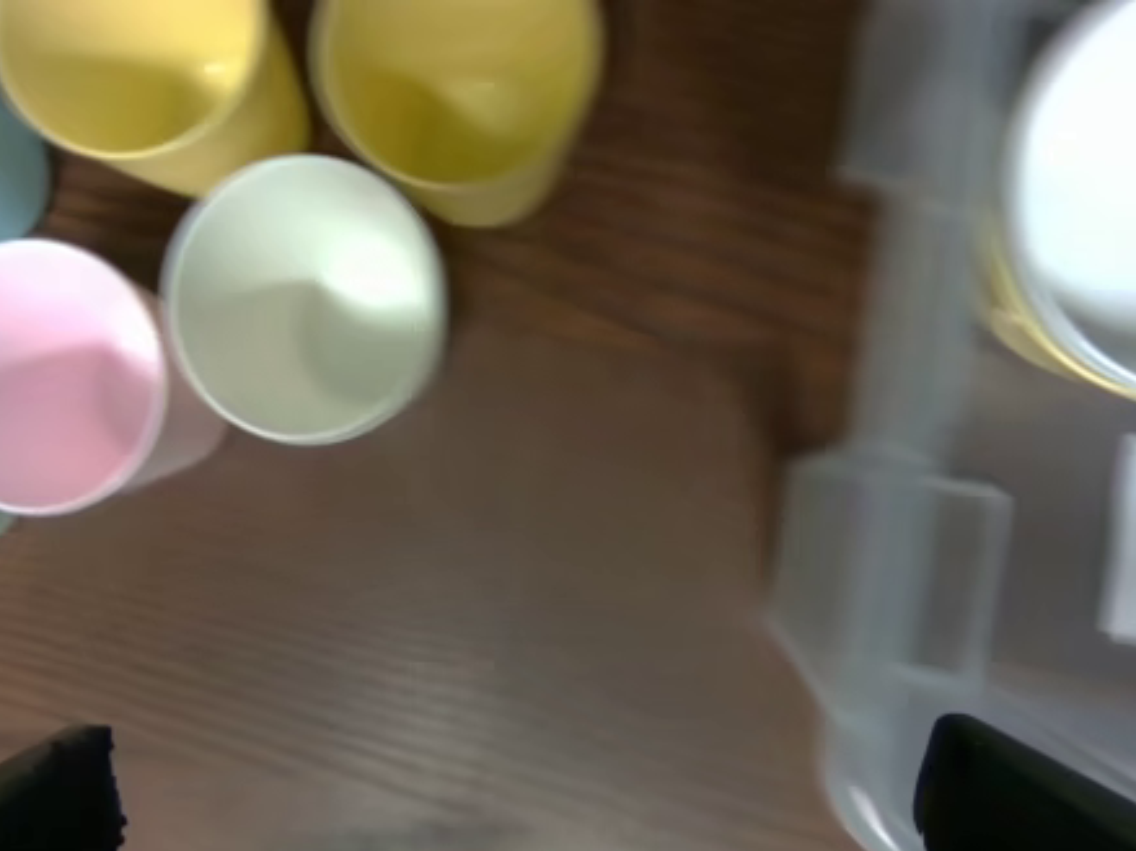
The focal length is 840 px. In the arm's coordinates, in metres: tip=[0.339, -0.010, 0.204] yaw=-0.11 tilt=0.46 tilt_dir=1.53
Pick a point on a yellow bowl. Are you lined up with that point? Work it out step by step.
Yellow bowl: pixel (151, 81)
Spot straight below the gripper: (517, 563)
Error right in the picture: about -0.121 m
Error up in the picture: about 0.160 m
Picture right, in the arm's axes = (cos(yaw), sin(yaw)) = (cos(-0.11), sin(-0.11)) = (0.994, -0.110)
Picture up, in the arm's axes = (-sin(yaw), cos(yaw)) = (0.110, 0.994)
Move = error right * picture right + error up * picture up = -0.121 * (0.994, -0.110) + 0.160 * (0.110, 0.994) = (-0.103, 0.172) m
Target = tip + move = (0.339, -0.010) + (-0.103, 0.172) = (0.236, 0.162) m
Length of the move = sqrt((-0.103)^2 + 0.172^2) = 0.200 m
Lined up (within 0.02 m)? 0.200 >= 0.02, so no
